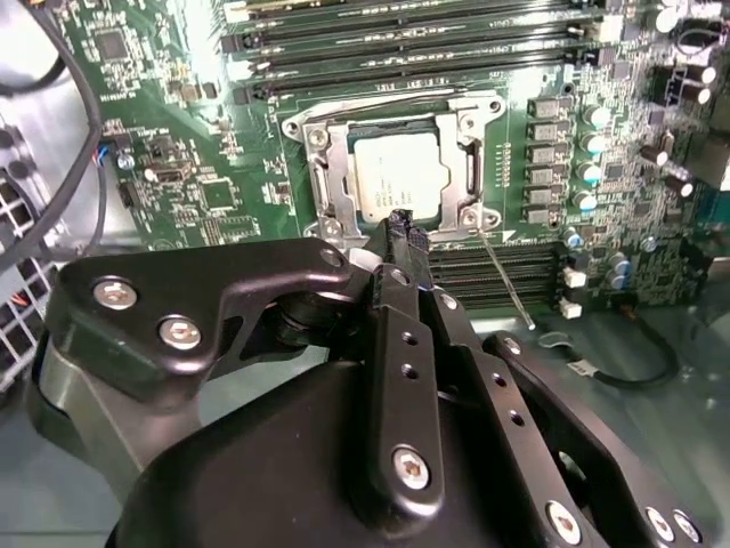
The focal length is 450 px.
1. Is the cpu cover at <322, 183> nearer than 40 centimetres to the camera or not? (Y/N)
Y
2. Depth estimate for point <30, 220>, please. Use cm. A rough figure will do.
Its depth is about 25 centimetres.
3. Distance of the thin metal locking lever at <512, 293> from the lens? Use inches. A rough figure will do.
Roughly 10 inches from the viewpoint.
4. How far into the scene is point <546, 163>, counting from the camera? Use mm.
215 millimetres or so.
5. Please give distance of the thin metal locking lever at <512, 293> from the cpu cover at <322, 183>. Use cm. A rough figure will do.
It comes to 12 centimetres.
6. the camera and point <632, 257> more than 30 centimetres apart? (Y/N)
N
